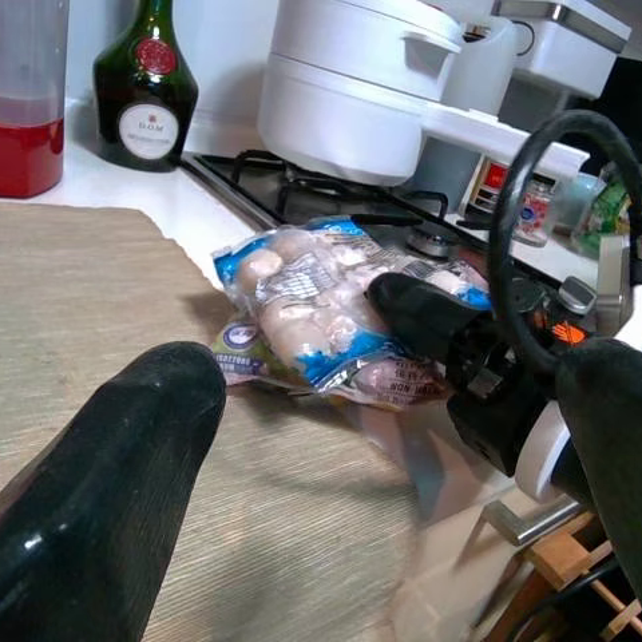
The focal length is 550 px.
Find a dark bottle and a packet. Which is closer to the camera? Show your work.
Dark bottle: pixel (145, 86), depth: about 51.3 cm
Packet: pixel (306, 302), depth: about 23.6 cm
Compare the depths: 23.6 < 51.3
Closer to the camera: packet
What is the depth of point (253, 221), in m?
0.499
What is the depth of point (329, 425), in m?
0.250
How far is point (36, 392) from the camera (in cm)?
22.1
